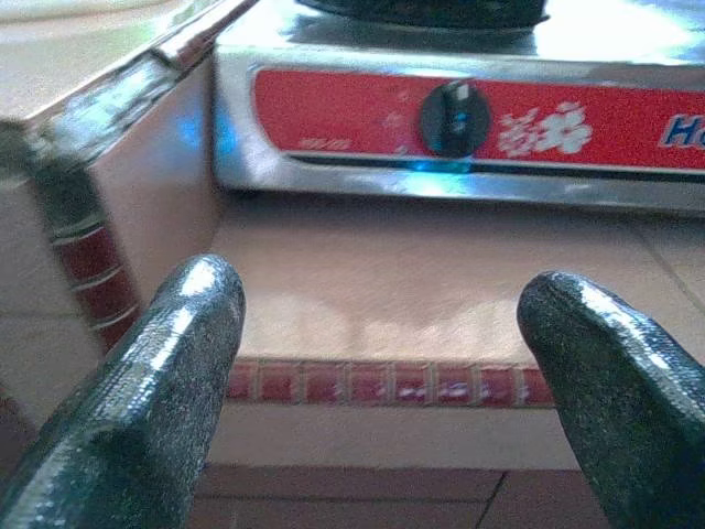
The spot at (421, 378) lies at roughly 20.3 cm from the camera.
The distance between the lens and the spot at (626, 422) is 6.8 cm.
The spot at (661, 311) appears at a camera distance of 24.4 cm.
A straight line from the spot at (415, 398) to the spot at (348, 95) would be 17.3 cm long.
